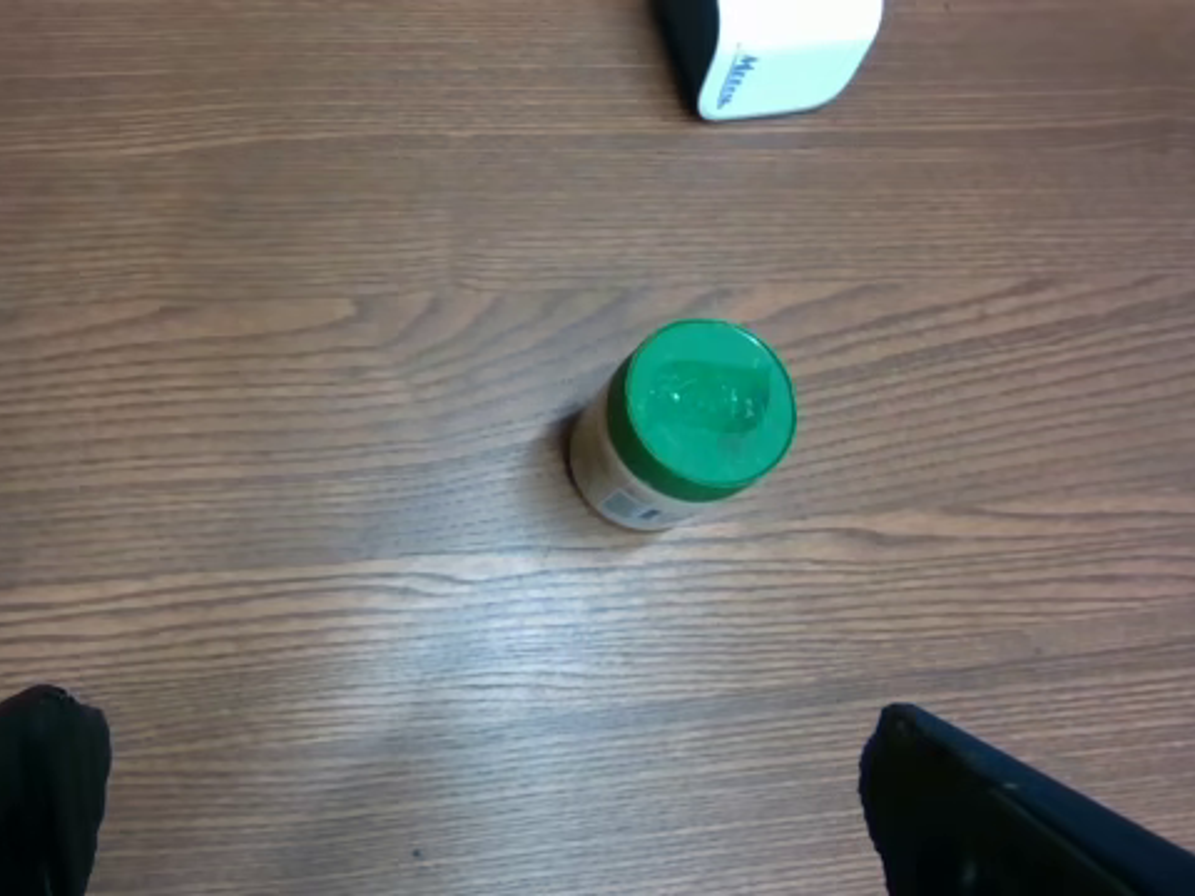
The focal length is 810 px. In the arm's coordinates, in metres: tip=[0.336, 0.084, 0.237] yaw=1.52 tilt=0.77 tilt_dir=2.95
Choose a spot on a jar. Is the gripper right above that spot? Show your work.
Jar: pixel (690, 424)
Spot straight below the gripper: (399, 712)
Offset right in the image ≈ 0.096 m
Offset up in the image ≈ 0.099 m
Image right, in the arm's axes = (cos(yaw), sin(yaw)) = (cos(1.52), sin(1.52)) = (0.051, 0.999)
Image up, in the arm's axes = (-sin(yaw), cos(yaw)) = (-0.999, 0.051)
Move = offset right × image right + offset up × image up = 0.096 × (0.051, 0.999) + 0.099 × (-0.999, 0.051) = (-0.094, 0.101) m
New position = tip + move = (0.336, 0.084) + (-0.094, 0.101) = (0.242, 0.185) m
Length of the move = √((-0.094)² + 0.101²) = 0.138 m
Lined up (within 0.02 m)? 0.138 ≥ 0.02, so no
